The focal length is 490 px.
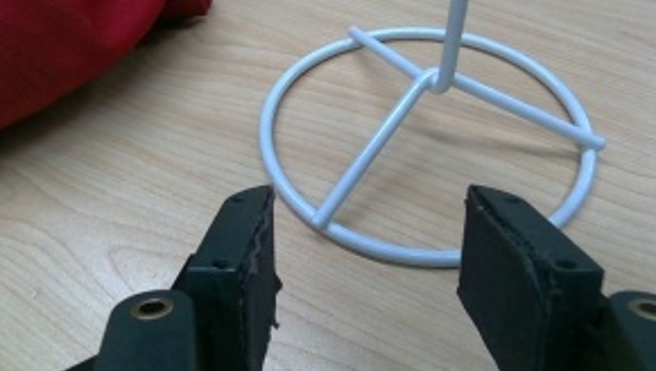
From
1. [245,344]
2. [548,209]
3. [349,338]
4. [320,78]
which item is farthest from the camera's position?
[320,78]

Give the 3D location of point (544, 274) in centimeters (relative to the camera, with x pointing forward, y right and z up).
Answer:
(7.3, 3.2, -1.3)

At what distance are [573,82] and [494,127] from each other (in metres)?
0.05

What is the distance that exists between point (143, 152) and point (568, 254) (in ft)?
0.56

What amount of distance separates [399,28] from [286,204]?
0.12 meters

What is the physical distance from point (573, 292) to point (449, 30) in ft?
0.36

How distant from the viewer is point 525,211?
0.09 m

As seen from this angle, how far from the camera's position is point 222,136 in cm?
20.7

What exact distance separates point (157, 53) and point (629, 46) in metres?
0.23

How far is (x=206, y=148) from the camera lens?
204mm

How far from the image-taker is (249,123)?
0.21 m

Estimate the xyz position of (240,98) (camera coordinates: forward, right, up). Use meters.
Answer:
(0.223, -0.039, 0.039)

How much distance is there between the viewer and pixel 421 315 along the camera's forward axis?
0.15 metres

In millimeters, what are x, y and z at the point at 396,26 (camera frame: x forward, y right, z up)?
(256, 36, 83)

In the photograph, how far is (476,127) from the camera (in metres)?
0.21

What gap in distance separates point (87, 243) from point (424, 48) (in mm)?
173

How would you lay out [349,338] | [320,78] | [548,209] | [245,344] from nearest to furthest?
[245,344], [349,338], [548,209], [320,78]

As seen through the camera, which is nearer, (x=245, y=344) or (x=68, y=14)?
(x=245, y=344)

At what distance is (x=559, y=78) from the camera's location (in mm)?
225

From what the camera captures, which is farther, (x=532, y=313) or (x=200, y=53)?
(x=200, y=53)

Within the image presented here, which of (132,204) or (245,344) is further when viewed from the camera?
(132,204)

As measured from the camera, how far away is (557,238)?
80 millimetres

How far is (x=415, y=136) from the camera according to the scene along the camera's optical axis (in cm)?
20.3
